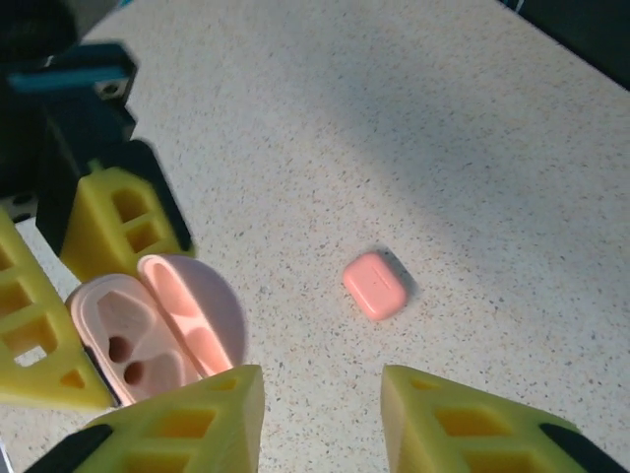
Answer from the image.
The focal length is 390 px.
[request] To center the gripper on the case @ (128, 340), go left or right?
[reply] left
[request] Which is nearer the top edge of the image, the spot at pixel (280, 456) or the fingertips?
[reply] The fingertips
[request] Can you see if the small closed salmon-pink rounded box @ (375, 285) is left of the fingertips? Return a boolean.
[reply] False
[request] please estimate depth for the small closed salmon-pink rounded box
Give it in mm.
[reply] 342
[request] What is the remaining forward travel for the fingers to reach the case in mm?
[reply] 19
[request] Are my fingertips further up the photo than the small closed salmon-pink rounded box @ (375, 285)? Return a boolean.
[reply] False
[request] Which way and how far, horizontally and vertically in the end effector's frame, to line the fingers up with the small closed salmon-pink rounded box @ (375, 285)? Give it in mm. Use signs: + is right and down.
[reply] (50, 115)
